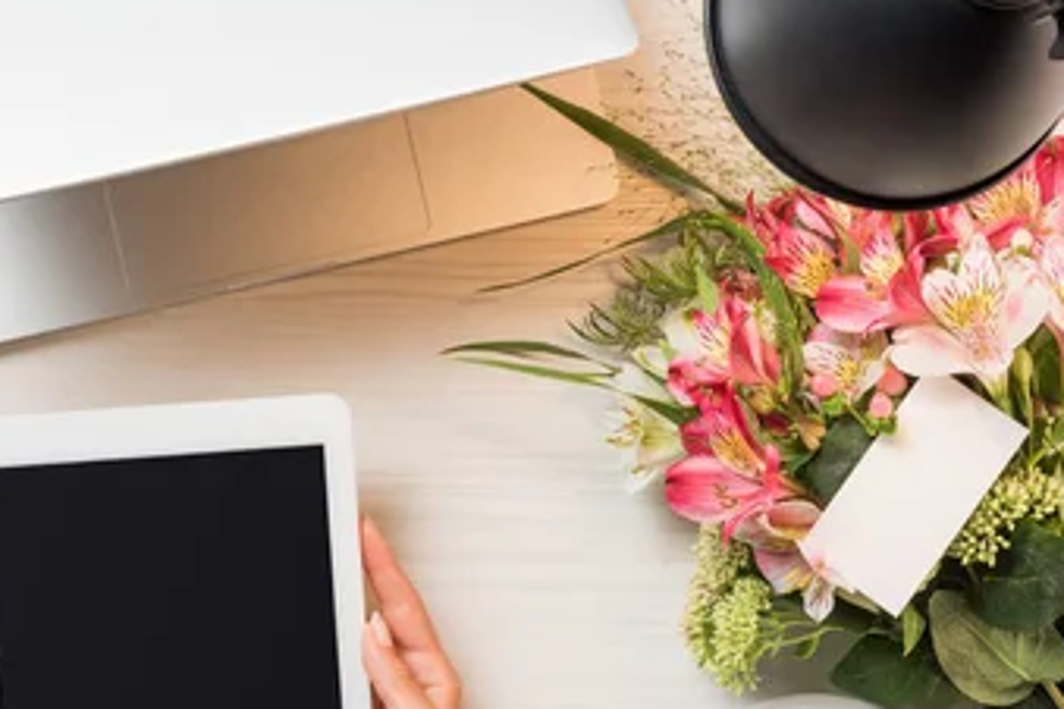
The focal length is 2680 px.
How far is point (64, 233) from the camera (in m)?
1.158
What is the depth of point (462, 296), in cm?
117.2
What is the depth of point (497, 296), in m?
1.170
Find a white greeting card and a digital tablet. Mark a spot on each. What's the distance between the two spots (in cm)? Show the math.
White greeting card: pixel (914, 490), depth ≈ 104.3 cm
Digital tablet: pixel (171, 688), depth ≈ 114.5 cm
Difference in the image plane ≈ 30.5 cm
Depth difference = 114.5 − 104.3 = 10.2 cm
Distance = √(difference in the image plane² + depth difference²) = √(30.5² + 10.2²) = 32.2 cm
